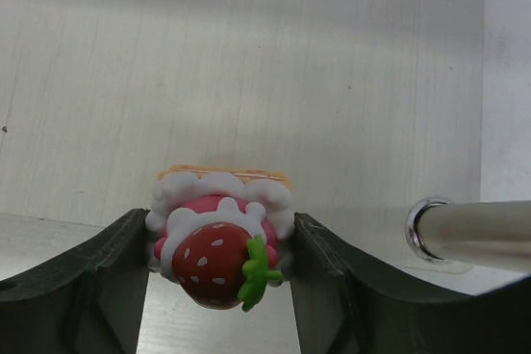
### How far left or right should I steer the arm to line up with the plastic toy @ (219, 224)?
Estimate: 0.1 in to the right.

